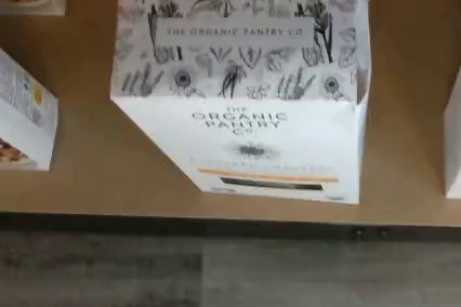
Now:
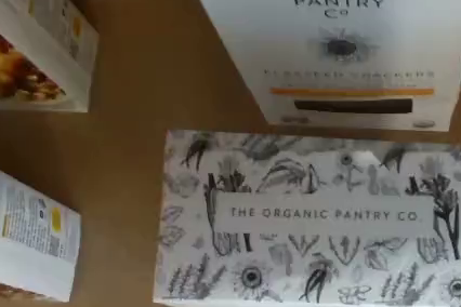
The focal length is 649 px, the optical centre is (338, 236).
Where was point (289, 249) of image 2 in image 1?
[210, 57]
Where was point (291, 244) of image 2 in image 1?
[211, 54]
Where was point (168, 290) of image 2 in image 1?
[121, 89]
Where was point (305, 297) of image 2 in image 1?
[222, 93]
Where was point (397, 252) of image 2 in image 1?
[288, 58]
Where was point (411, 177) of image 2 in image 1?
[299, 4]
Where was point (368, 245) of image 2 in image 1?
[267, 54]
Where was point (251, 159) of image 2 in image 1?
out of view
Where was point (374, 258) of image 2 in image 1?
[272, 63]
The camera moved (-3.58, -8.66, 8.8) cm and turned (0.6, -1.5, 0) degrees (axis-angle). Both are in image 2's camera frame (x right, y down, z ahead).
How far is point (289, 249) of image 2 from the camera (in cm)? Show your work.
In image 1: (210, 57)
Lens distortion: small
Corrected for the turn = (210, 57) rotated by (-0.6, 1.5, 0) degrees = (228, 65)
Parallax in y = 65 - 249 = -184 px
Pixels from centre = 65 - 236 = -171 px
Depth = (focal length × move down - pixels from centre × move ahead) / parallax = (649 × (-8.66) - (-171) × 8.8) / (-184) = (-5620.34 - (-1504.8)) / (-184) = -4115.54 / (-184) = 22.4 cm
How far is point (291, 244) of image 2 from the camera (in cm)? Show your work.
In image 1: (211, 54)
Lens distortion: small
Corrected for the turn = (211, 54) rotated by (-0.6, 1.5, 0) degrees = (229, 62)
Parallax in y = 62 - 244 = -182 px
Pixels from centre = 62 - 236 = -174 px
Depth = (focal length × move down - pixels from centre × move ahead) / parallax = (649 × (-8.66) - (-174) × 8.8) / (-182) = (-5620.34 - (-1531.2)) / (-182) = -4089.14 / (-182) = 22.5 cm
